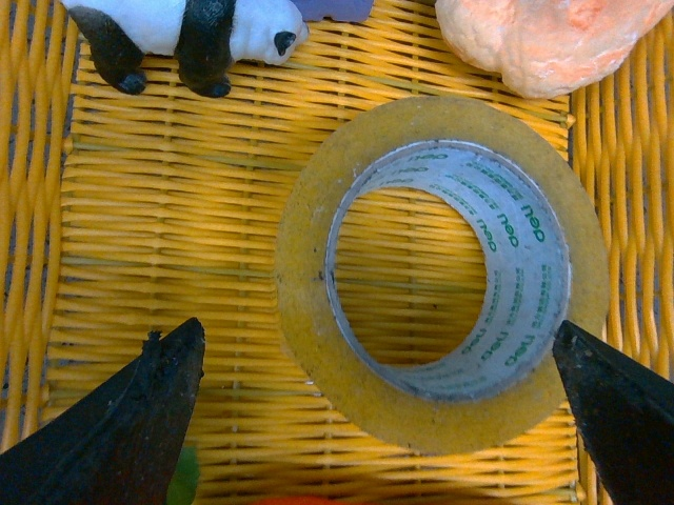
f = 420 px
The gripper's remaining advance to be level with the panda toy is 0.072 m.
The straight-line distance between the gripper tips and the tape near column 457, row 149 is 0.067 m.
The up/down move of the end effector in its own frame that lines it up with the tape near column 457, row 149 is 0.030 m up.
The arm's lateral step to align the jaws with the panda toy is 0.051 m to the left.
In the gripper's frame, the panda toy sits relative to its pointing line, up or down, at 0.063 m up.
